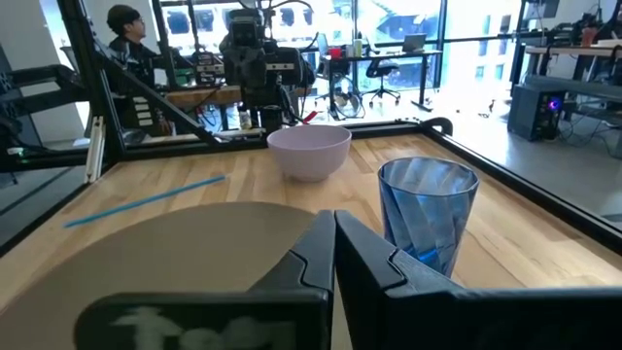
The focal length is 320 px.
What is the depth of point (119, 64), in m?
0.65
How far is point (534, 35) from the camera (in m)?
3.37
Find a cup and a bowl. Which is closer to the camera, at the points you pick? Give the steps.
Cup: at (429, 185), depth ≈ 31.4 cm
Bowl: at (305, 164), depth ≈ 51.0 cm
Compare the depths: 31.4 < 51.0
Closer to the camera: cup
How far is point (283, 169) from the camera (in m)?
0.54
